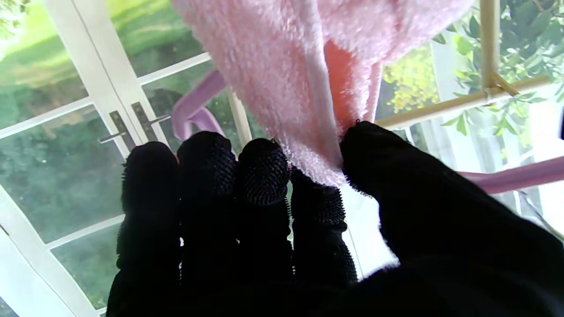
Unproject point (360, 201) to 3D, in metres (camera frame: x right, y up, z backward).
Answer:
(0.171, -0.082, -0.468)

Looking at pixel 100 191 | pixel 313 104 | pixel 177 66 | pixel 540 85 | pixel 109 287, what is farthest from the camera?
pixel 109 287

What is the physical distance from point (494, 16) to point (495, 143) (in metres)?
0.38

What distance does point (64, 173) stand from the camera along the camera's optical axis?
42.7cm

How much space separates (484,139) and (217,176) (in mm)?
620

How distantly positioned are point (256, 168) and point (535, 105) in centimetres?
72.2

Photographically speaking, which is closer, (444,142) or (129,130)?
(129,130)

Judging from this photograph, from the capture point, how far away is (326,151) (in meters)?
0.09

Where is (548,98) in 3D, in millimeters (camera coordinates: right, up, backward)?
(591, 131, -504)

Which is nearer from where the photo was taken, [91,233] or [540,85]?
[540,85]

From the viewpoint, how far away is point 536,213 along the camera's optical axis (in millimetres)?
559

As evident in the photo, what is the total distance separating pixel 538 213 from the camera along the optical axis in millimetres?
560

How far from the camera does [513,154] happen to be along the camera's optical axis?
20.32 inches

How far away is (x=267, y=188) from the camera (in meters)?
0.09

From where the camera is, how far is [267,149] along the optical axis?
0.09 metres

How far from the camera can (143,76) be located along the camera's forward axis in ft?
1.31

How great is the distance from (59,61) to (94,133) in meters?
0.12

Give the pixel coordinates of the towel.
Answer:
(282, 66)
